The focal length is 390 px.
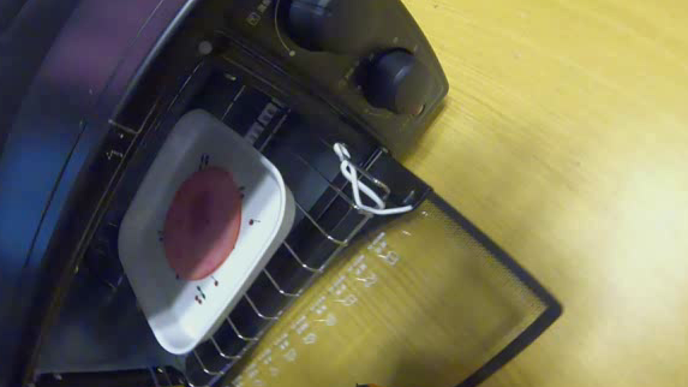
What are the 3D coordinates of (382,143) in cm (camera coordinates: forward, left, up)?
(22.4, -2.3, 3.3)

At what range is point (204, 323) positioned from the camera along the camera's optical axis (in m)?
0.213

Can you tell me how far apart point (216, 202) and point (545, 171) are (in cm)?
20.9

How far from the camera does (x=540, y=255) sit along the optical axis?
216 millimetres

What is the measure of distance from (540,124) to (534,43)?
0.073 m

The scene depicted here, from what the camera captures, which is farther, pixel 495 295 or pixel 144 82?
pixel 495 295

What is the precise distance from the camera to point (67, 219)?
122 mm

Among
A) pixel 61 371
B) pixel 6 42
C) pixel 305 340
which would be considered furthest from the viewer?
pixel 6 42

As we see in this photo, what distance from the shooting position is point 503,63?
25.4 cm

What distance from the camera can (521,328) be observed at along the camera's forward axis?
0.669ft

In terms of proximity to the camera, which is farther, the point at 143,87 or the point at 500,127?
the point at 500,127

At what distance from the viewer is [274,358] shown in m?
0.270

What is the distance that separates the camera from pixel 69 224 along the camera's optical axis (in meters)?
0.123

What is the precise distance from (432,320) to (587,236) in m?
0.115

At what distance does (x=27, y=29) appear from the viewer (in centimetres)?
41.5

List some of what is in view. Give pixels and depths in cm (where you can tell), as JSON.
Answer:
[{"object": "toaster oven", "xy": [156, 88], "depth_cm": 12.0}, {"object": "white plate", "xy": [156, 292], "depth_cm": 24.0}, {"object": "food", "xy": [202, 222], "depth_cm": 23.7}, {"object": "glass door", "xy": [378, 340]}]

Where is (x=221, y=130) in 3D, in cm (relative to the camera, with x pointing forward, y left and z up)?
(24.2, 7.7, 4.8)

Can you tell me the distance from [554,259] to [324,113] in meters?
0.163
